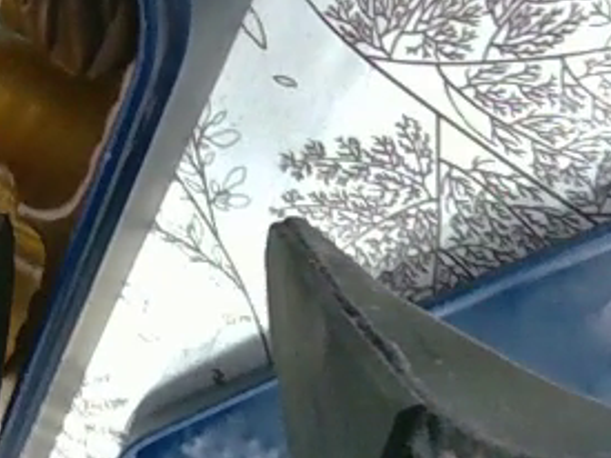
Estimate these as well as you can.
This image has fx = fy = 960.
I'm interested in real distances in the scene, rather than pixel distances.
- Can you estimate how far pixel column 196, row 147 is from pixel column 545, row 127? Roughly is fine.
- Best guess: 6 cm.
- Can you estimate how far pixel column 447, row 276 is from pixel column 454, row 376? Roughly is fine.
- Best guess: 9 cm.
- Can you estimate how far pixel column 183, row 152 is from pixel column 121, row 12? Roughly is fine.
- Best guess: 4 cm.
- depth check: pixel column 454, row 376 vs pixel column 545, row 127, which is farther
- Pixel column 545, row 127 is farther.
- Work out how far pixel column 183, row 152 is from the camera's viewpoint. Roughly is fine.
- About 17 cm.
- Give me the range from the camera to pixel column 121, row 12. Roughly is fine.
- The camera is 14 cm from pixel column 121, row 12.
- At what distance from the camera does pixel column 196, row 147 appear? Roughly is fine.
- Roughly 17 cm from the viewpoint.
